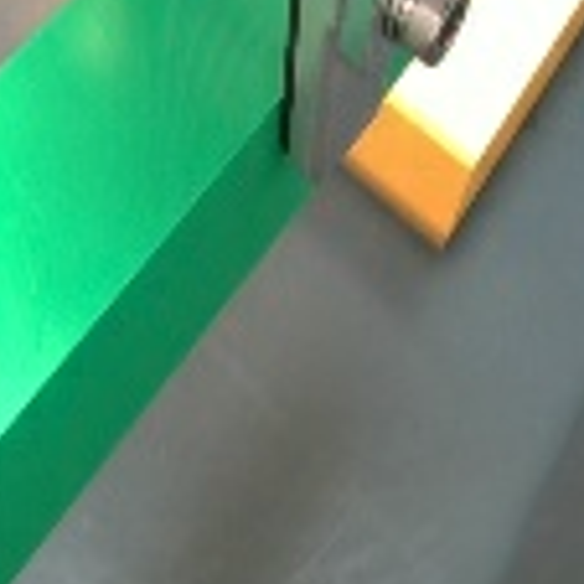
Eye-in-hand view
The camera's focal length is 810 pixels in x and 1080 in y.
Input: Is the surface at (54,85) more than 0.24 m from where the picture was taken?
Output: no
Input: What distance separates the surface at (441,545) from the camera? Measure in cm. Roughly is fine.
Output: 33 cm
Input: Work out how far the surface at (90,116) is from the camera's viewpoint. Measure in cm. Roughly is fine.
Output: 14 cm
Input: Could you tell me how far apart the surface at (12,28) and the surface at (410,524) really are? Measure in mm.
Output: 264 mm
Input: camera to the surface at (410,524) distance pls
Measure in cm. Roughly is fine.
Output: 33 cm
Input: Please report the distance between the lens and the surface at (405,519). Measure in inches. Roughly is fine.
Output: 13 in
